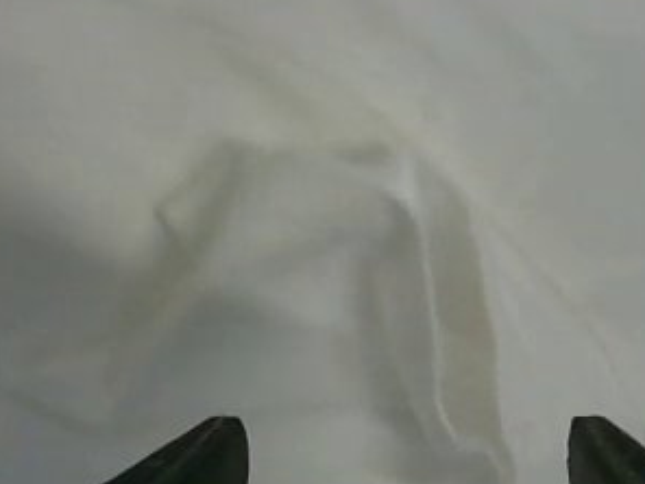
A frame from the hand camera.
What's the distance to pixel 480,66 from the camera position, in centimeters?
roughly 24.9 centimeters
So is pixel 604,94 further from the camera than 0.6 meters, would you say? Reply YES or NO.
NO
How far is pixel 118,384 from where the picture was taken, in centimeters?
roughly 23.0 centimeters
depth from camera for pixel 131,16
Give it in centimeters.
roughly 23.0 centimeters
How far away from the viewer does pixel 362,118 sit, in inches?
roughly 9.5 inches
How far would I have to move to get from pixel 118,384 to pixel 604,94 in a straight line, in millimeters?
roughly 165 millimeters
